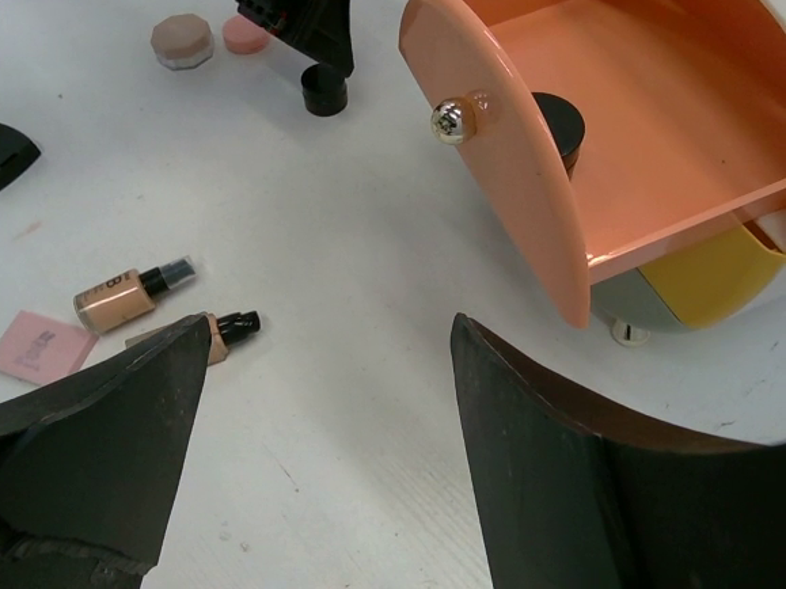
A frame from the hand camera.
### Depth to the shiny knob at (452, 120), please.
About 9.9 in

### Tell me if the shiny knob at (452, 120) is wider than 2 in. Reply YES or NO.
NO

